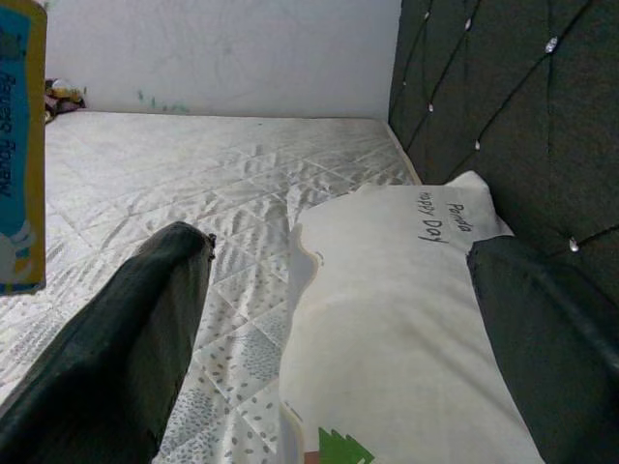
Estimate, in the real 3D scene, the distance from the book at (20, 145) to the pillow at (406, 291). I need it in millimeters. 324 millimetres.
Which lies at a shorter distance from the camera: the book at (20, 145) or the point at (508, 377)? The point at (508, 377).
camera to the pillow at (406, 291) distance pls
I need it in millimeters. 386 millimetres.
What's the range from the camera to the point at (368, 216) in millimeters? 529 millimetres.
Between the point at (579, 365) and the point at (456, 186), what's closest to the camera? The point at (579, 365).
